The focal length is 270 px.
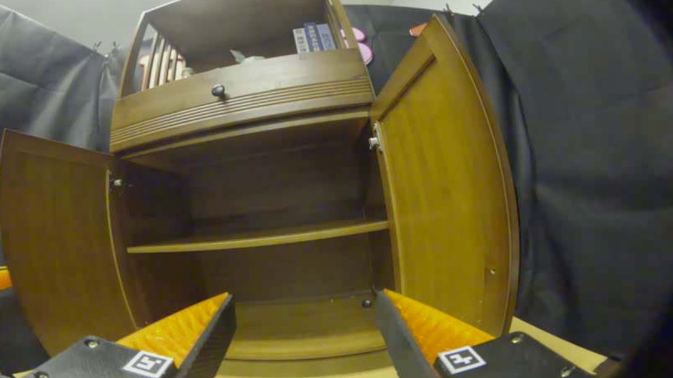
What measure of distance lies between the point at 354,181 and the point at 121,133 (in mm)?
663

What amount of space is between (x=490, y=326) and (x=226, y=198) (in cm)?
77.4

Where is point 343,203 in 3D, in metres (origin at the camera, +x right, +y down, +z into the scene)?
(0.024, 0.050, 0.828)

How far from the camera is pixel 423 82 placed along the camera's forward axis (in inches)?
10.37

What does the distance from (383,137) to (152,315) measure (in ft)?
2.174

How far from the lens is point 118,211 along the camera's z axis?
41.6cm

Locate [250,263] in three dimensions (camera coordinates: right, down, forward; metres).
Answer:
(-0.271, 0.276, 0.795)

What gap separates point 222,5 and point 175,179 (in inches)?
25.35

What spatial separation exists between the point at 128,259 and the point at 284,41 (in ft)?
3.023

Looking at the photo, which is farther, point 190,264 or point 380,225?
point 190,264

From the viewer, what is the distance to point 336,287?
0.840m

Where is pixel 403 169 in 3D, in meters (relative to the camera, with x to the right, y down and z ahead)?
(0.101, -0.033, 0.391)

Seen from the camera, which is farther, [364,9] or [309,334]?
[364,9]

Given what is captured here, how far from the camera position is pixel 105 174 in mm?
383

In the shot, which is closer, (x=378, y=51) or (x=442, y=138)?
(x=442, y=138)

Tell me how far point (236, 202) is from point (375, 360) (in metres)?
0.642

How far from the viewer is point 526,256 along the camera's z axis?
89.6 cm

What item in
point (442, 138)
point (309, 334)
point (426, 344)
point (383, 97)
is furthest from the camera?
point (309, 334)

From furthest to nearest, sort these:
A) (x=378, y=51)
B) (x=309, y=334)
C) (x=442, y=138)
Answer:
(x=378, y=51) > (x=309, y=334) > (x=442, y=138)

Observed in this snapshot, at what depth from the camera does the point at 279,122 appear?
46.0 cm

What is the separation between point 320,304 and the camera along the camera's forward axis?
0.781 metres

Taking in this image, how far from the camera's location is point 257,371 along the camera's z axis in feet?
1.540

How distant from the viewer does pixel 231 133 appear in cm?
45.0
